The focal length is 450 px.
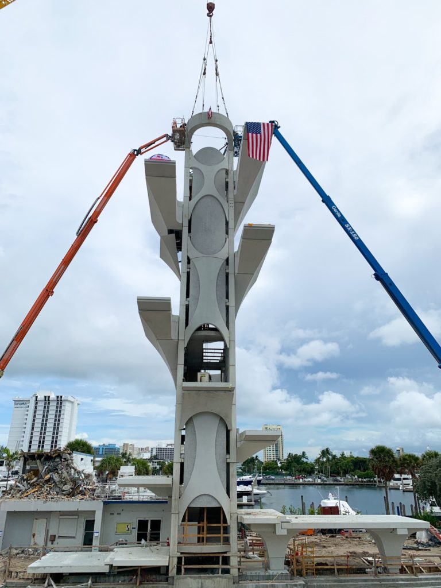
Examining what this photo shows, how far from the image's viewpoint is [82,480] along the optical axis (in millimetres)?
32688

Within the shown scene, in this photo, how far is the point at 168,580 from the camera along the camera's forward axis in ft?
70.1

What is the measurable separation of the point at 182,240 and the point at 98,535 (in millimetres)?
19304

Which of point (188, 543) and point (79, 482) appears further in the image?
point (79, 482)

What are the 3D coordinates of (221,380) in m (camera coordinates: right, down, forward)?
(0.09, 5.43, 27.95)

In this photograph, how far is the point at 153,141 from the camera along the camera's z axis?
4006 cm

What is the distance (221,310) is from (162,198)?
7691 mm

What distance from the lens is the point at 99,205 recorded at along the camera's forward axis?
3494 centimetres

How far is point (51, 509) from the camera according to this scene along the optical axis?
1112 inches

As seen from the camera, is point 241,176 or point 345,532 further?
point 345,532

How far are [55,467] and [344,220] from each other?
27548 mm

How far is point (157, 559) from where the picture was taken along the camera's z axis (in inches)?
822

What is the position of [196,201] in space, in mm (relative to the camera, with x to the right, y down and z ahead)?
(-1546, -5978, 29062)

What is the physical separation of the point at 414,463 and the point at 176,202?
155 feet

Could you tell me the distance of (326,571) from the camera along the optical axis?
2256 cm

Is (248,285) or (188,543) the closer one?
(188,543)

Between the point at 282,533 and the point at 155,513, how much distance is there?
10956 mm

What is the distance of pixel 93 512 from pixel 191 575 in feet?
32.8

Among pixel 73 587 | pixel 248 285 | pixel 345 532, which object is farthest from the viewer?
pixel 345 532

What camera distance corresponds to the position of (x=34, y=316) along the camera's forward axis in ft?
96.6

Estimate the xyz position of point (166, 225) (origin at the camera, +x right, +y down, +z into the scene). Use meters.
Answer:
(-3.45, -4.41, 28.80)

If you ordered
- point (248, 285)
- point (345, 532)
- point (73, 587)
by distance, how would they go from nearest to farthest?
point (73, 587) → point (248, 285) → point (345, 532)

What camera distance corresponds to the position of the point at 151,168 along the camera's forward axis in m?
25.5
